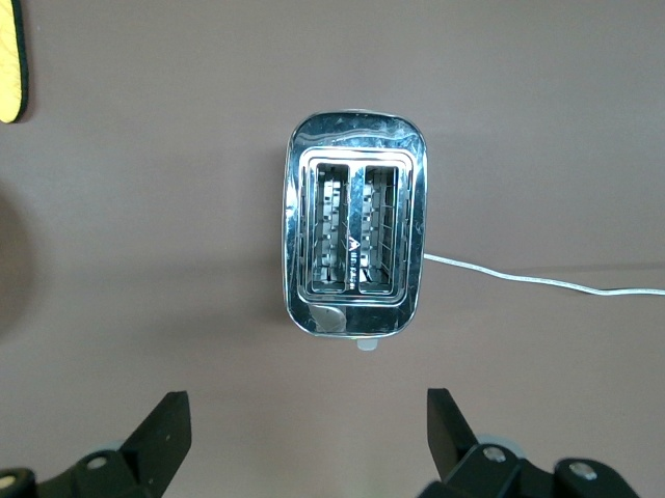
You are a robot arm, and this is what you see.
**Question:** I want to know how far point column 149, row 143 is from the camera. Tell me briefly.
**Answer:** Somewhere near 0.587 m.

**Question:** How far is point column 383, row 409 located from point column 215, row 172? Tell me briefly.
**Answer:** Around 0.456 m, point to point.

**Question:** How much distance separates the camera from the toaster at column 355, row 236? Tell me briefly.
**Answer:** 0.442 m.

**Question:** What's the distance from my viewpoint to point column 432, row 63? Tell me briefly.
**Answer:** Roughly 0.580 m from the viewpoint.

**Question:** What distance separates point column 383, row 409 from the camera? Tell me briefly.
**Answer:** Roughly 0.649 m from the viewpoint.

**Question:** In this picture, how far from the camera is point column 591, row 294? Tell me briefly.
**Answer:** It's about 0.629 m away.

**Question:** Estimate depth: point column 19, row 144. Tell me briefly.
**Answer:** 0.584 m from the camera.

**Question:** Camera-to-point column 255, row 461 range? Tell me briefly.
**Answer:** Somewhere near 0.657 m.

